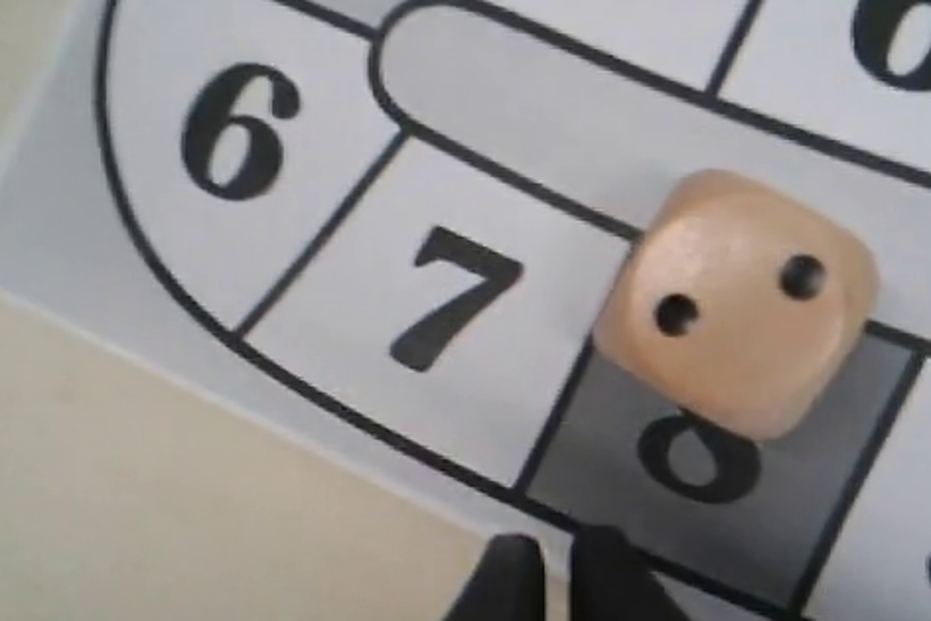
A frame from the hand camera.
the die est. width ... 3.0 cm
